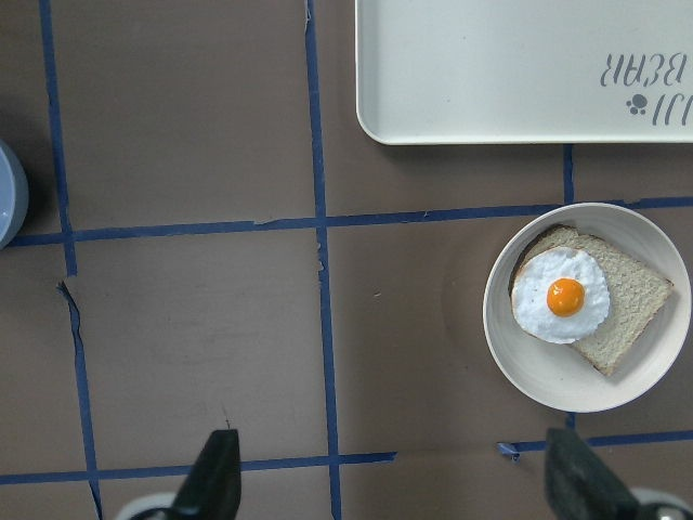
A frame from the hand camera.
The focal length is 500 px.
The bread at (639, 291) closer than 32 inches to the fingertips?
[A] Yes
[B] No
A
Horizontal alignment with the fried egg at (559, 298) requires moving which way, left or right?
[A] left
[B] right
B
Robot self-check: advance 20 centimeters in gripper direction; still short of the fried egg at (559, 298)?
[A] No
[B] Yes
B
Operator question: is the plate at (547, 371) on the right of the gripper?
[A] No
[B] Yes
B
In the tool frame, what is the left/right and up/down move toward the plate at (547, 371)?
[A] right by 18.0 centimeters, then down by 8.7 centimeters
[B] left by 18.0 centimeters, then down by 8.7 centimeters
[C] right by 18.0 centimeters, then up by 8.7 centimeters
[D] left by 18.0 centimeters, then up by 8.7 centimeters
A
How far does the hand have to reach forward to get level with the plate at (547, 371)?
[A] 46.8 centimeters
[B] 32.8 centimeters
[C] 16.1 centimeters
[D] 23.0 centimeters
B
